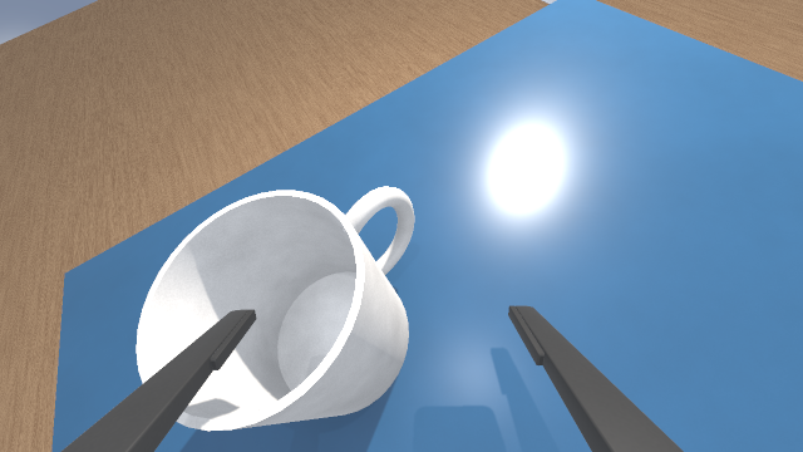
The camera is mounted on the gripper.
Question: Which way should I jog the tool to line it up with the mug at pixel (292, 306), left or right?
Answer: left

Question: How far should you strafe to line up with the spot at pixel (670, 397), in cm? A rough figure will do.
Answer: right: 14 cm

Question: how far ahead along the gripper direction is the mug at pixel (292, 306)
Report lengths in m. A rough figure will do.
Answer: 0.08 m

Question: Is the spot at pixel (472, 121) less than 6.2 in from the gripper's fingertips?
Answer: nope

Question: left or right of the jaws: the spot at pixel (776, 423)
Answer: right

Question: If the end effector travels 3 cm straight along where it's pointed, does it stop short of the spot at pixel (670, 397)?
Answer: nope

